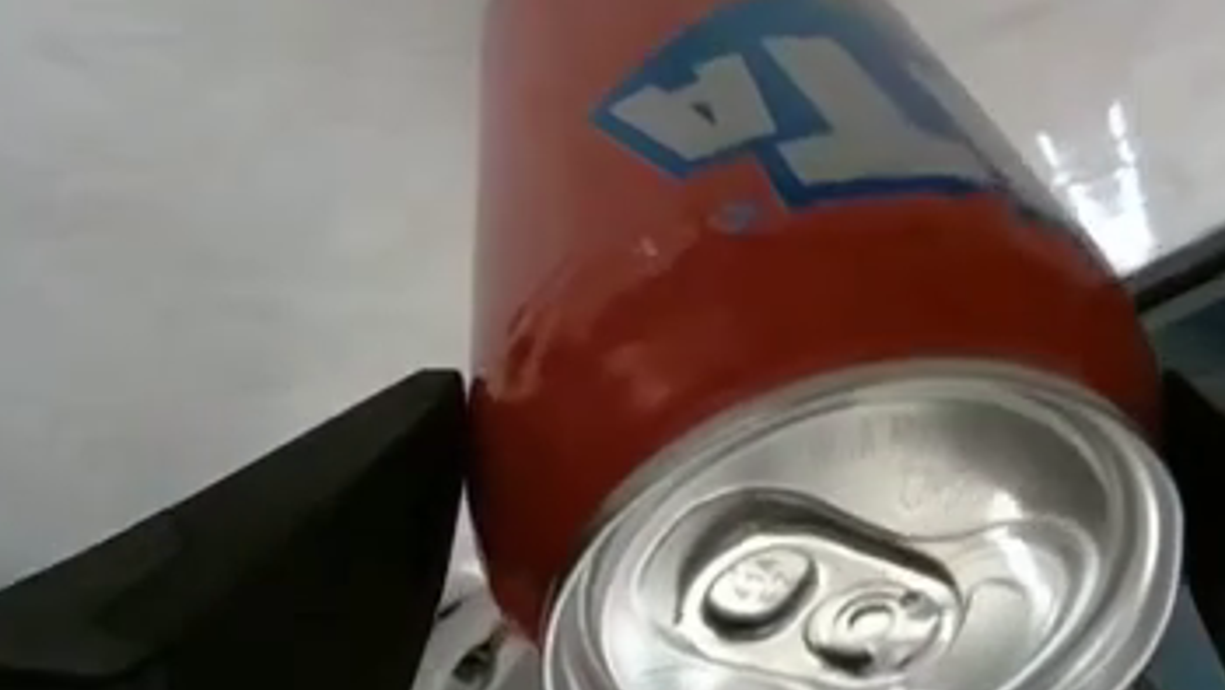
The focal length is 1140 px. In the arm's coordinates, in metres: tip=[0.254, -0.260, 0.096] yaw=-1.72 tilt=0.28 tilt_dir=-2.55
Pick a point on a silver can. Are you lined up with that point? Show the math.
Silver can: pixel (869, 593)
Going straight down, the gripper lands at: (801, 417)
Offset right in the picture ≈ 0.000 m
Offset up in the picture ≈ 0.000 m
Picture right, in the arm's axes = (cos(yaw), sin(yaw)) = (cos(-1.72), sin(-1.72)) = (-0.149, -0.989)
Picture up, in the arm's axes = (-sin(yaw), cos(yaw)) = (0.989, -0.149)
Move = offset right × picture right + offset up × picture up = 0.000 × (-0.149, -0.989) + 0.000 × (0.989, -0.149) = (0.000, 0.000) m
New position = tip + move = (0.254, -0.260) + (0.000, 0.000) = (0.254, -0.260) m
Length of the move = √(0.000² + 0.000²) = 0.000 m
Lined up (within 0.02 m)? 0.000 < 0.02, so yes
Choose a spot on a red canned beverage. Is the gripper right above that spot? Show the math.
Red canned beverage: pixel (820, 499)
Going straight down, the gripper lands at: (801, 417)
Offset right in the picture ≈ -0.004 m
Offset up in the picture ≈ 0.011 m, after correcting for the viewing angle (in raw pixels, the point is below the landing spot)
Picture right, in the arm's axes = (cos(yaw), sin(yaw)) = (cos(-1.72), sin(-1.72)) = (-0.149, -0.989)
Picture up, in the arm's axes = (-sin(yaw), cos(yaw)) = (0.989, -0.149)
Move = offset right × picture right + offset up × picture up = -0.004 × (-0.149, -0.989) + 0.011 × (0.989, -0.149) = (0.011, 0.002) m
New position = tip + move = (0.254, -0.260) + (0.011, 0.002) = (0.265, -0.258) m
Length of the move = √(0.011² + 0.002²) = 0.011 m
Lined up (within 0.02 m)? 0.011 < 0.02, so yes
